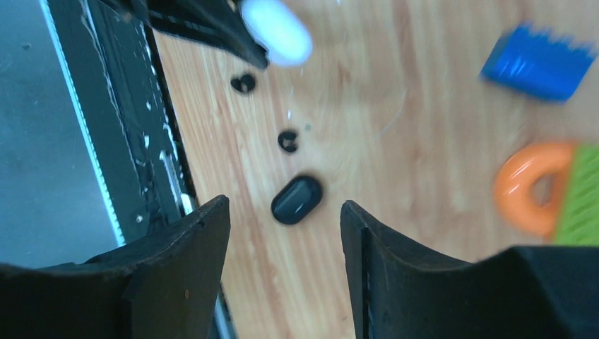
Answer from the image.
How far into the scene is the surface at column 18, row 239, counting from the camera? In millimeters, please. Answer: About 460mm.
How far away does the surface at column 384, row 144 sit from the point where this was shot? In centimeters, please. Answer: About 31.5cm.
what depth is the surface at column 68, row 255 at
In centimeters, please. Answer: About 44.5cm.
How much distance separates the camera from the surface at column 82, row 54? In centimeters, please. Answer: About 36.7cm.
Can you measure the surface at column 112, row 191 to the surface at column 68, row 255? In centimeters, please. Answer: About 14.3cm.
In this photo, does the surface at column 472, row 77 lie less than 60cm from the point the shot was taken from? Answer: Yes.
